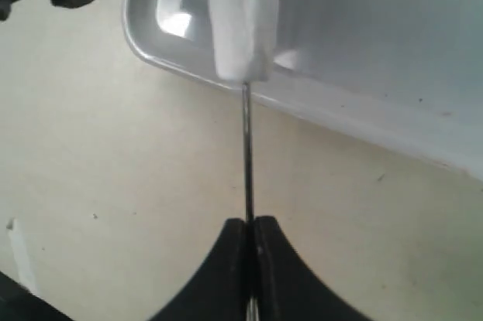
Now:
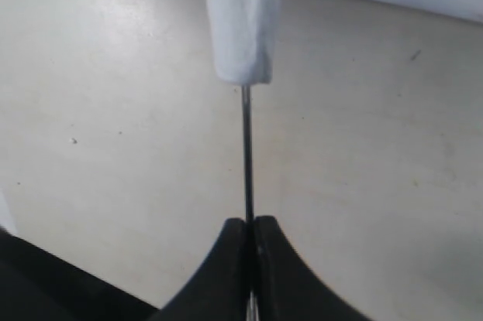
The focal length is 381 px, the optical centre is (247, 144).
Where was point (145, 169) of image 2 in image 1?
[156, 247]
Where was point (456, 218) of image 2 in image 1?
[419, 319]
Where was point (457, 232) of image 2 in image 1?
out of view
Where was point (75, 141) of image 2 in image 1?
[95, 217]
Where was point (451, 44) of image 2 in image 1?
[410, 172]
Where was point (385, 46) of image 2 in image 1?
[357, 167]
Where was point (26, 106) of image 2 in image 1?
[56, 181]
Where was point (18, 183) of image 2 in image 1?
[45, 247]
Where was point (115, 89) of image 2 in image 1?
[133, 175]
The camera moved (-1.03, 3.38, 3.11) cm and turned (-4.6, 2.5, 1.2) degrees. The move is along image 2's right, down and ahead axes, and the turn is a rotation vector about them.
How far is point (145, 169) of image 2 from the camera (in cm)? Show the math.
In image 1: (156, 247)
Lens distortion: small
Without the rotation = (156, 247) rotated by (4.6, -2.5, -1.2) degrees = (142, 218)
Shift in y = 218 - 169 = 49 px
Pixels from centre = 218 - 144 = 74 px
Depth = (focal length * move down - pixels from centre * move ahead) / shift = (381 * 3.38 - 74 * 3.11) / 49 = (1287.78 - 230.14) / 49 = 1057.64 / 49 = 21.6 cm
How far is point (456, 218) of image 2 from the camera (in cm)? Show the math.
In image 1: (419, 319)
Lens distortion: small
Without the rotation = (419, 319) rotated by (4.6, -2.5, -1.2) degrees = (397, 277)
Shift in x = 397 - 456 = -59 px
Pixels from centre = 397 - 247 = 150 px
Depth = (focal length * move right - pixels from centre * move ahead) / shift = (381 * (-1.03) - 150 * 3.11) / (-59) = (-392.43 - 466.5) / (-59) = -858.93 / (-59) = 14.6 cm
